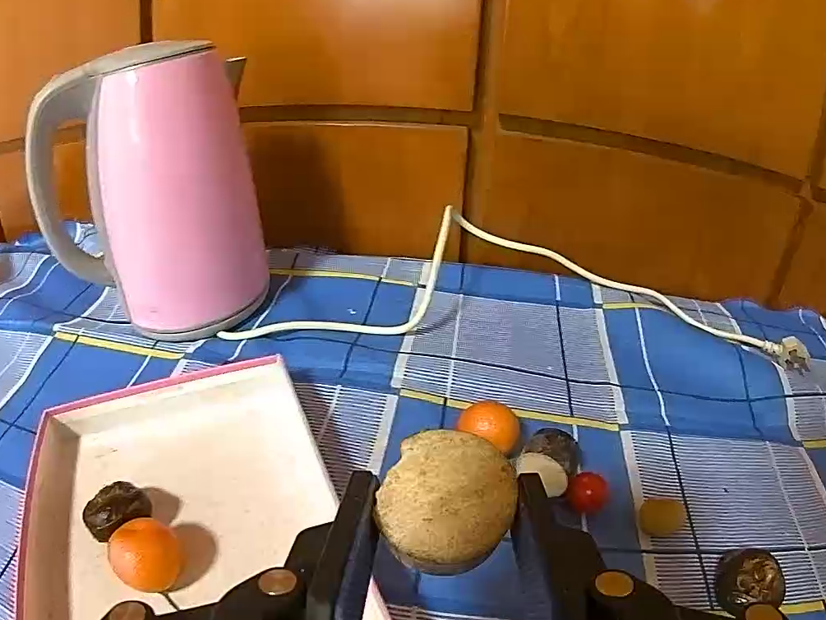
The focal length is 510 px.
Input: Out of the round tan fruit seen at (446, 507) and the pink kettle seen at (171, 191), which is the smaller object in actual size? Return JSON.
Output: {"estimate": "round tan fruit"}
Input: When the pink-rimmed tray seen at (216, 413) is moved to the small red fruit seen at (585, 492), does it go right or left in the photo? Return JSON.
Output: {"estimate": "right"}
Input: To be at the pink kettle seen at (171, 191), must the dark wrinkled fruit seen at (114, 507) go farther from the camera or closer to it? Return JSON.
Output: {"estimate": "farther"}
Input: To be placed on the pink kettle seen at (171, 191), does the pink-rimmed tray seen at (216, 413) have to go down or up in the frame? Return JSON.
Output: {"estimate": "up"}
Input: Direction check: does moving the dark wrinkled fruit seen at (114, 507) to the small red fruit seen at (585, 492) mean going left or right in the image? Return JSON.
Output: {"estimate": "right"}
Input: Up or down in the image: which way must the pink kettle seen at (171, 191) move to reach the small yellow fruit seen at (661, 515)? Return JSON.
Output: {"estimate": "down"}
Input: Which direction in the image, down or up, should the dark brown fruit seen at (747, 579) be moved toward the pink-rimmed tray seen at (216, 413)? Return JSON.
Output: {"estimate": "up"}
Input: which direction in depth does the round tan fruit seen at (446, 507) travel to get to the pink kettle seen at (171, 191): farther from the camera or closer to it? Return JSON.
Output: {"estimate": "farther"}
